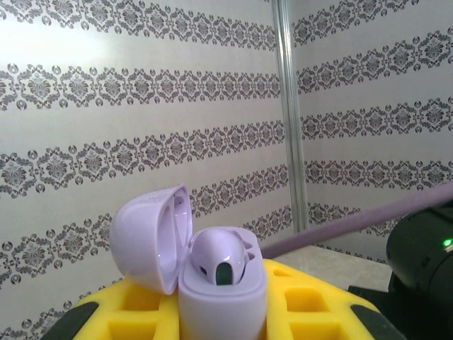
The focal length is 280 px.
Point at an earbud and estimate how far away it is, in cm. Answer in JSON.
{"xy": [219, 256], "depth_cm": 6.1}
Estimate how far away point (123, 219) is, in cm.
6.2
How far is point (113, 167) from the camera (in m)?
0.53
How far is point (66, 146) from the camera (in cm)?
47.8
